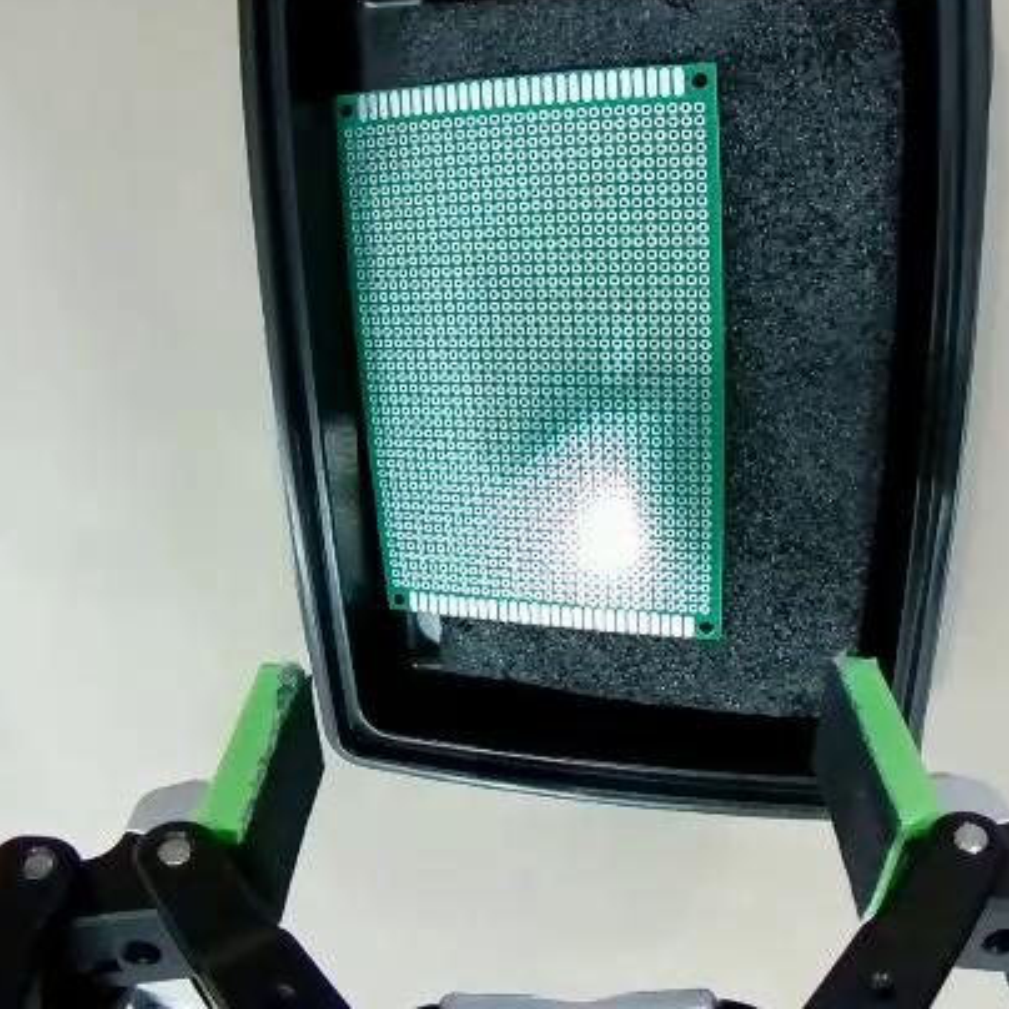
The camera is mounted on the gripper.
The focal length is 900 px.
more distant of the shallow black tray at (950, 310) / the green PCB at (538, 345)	the green PCB
